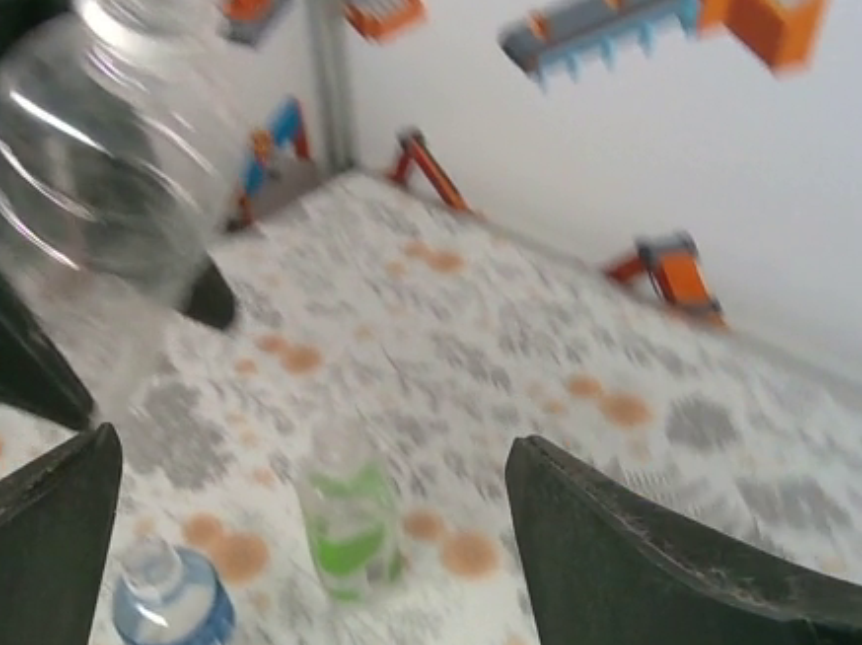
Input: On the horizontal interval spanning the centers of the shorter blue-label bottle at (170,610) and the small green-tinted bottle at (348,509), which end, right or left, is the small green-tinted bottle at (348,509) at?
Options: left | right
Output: right
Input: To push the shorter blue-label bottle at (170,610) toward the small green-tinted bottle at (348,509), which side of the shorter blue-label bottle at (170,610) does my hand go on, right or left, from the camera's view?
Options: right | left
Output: left
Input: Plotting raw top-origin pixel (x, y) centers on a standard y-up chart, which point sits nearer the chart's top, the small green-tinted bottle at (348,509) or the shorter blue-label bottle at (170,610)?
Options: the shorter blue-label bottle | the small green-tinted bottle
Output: the shorter blue-label bottle
